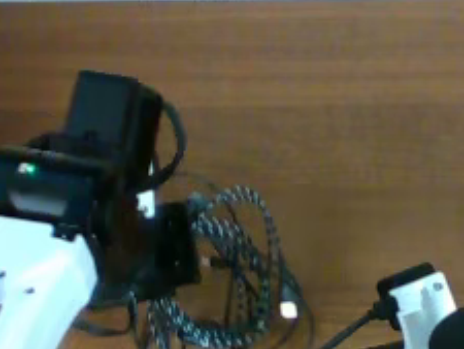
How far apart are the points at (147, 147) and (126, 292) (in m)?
0.13
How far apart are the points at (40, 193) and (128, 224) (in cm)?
6.5
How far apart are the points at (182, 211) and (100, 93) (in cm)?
13.5
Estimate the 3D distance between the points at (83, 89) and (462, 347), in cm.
28.9
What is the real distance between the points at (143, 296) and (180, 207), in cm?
7.4
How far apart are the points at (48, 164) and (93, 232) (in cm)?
4.7
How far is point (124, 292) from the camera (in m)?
0.70
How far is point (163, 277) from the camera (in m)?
0.70
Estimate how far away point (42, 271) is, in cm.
49.6
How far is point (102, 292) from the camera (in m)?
0.70
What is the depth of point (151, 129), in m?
0.63
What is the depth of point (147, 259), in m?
0.67
